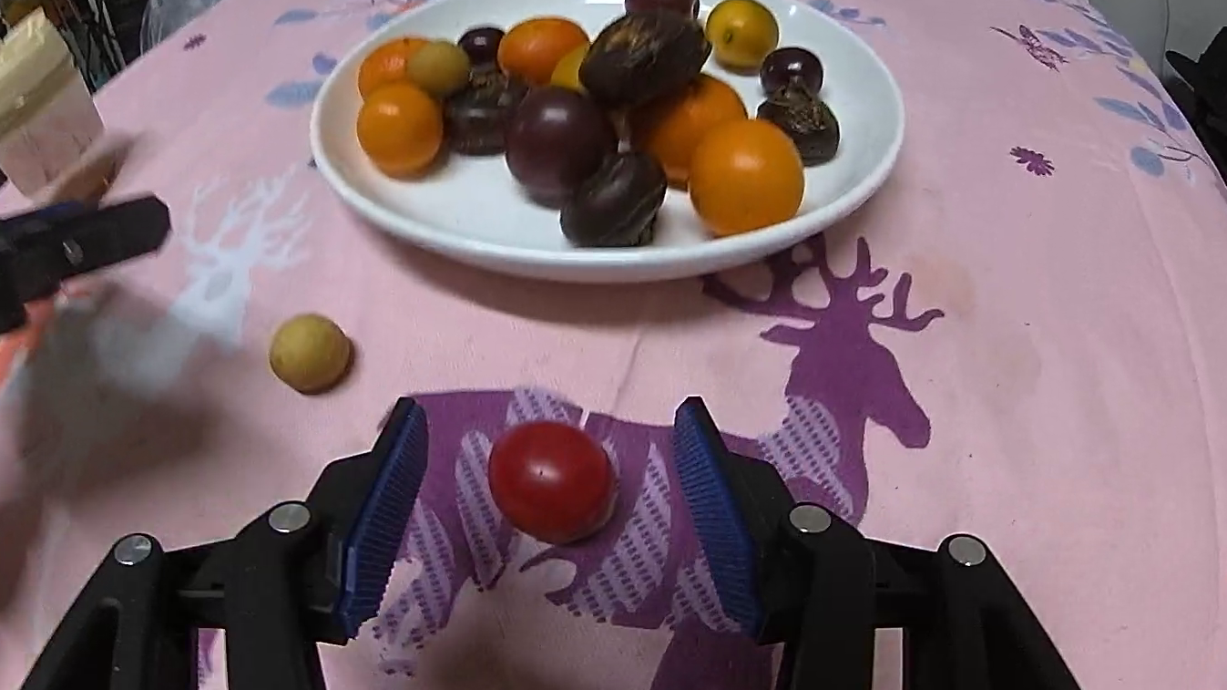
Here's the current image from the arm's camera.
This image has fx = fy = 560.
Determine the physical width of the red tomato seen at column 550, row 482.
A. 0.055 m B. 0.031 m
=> B
